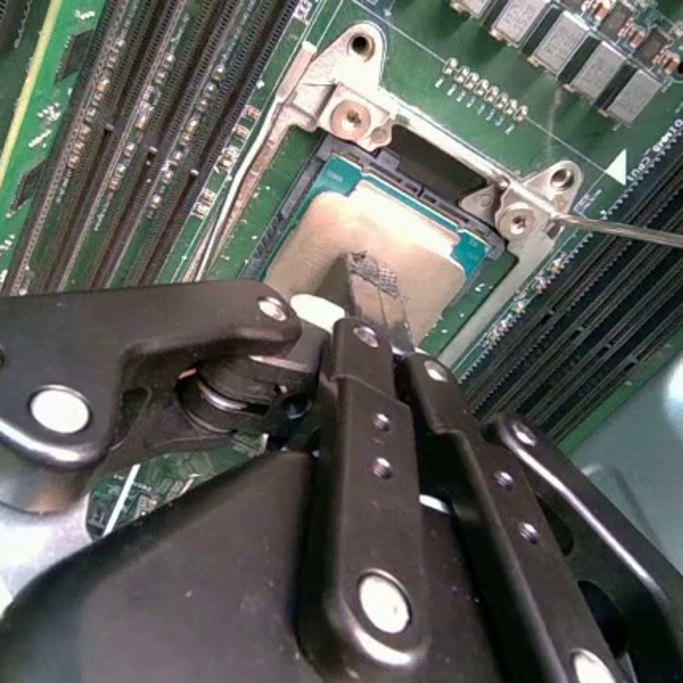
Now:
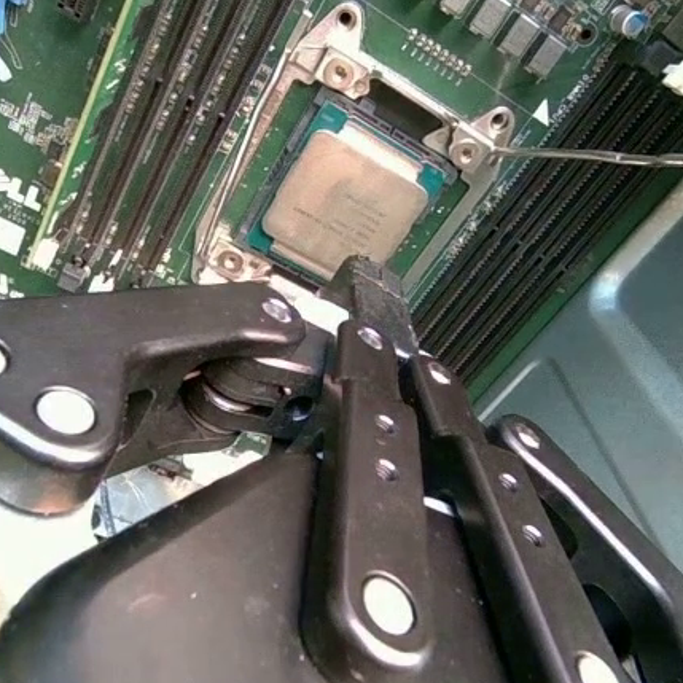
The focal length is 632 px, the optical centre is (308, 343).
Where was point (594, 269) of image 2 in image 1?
[671, 357]
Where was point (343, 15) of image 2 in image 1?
[356, 40]
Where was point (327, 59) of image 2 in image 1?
[335, 100]
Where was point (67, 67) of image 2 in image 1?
out of view
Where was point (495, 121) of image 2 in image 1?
[556, 179]
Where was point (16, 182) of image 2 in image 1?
out of view
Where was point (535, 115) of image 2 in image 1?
[609, 171]
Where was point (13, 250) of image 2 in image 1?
out of view
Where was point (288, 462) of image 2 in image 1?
on the gripper
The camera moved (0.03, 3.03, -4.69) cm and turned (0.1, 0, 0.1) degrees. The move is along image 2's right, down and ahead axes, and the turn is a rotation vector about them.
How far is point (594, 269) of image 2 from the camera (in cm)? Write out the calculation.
Match in image 1: (671, 357)
Lens distortion: small
Without the rotation = (671, 357) rotated by (-0.1, 0, -0.1) degrees = (671, 357)
Disparity in y = 357 − 269 = 88 px
Pixels from centre = 357 − 343 = 14 px
Depth = (focal length × move down − pixels from centre × move ahead) ÷ disparity = (632 × 3.03 − 14 × (-4.69)) ÷ 88 = (1914.96 − (-65.66)) ÷ 88 = 1980.62 ÷ 88 = 22.5 cm
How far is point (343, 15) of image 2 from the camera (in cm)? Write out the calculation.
Match in image 1: (356, 40)
Lens distortion: small
Without the rotation = (356, 40) rotated by (-0.1, 0, -0.1) degrees = (355, 41)
Disparity in y = 41 − 15 = 26 px
Pixels from centre = 41 − 343 = -302 px
Depth = (focal length × move down − pixels from centre × move ahead) ÷ disparity = (632 × 3.03 − (-302) × (-4.69)) ÷ 26 = (1914.96 − 1416.38) ÷ 26 = 498.58 ÷ 26 = 19.2 cm
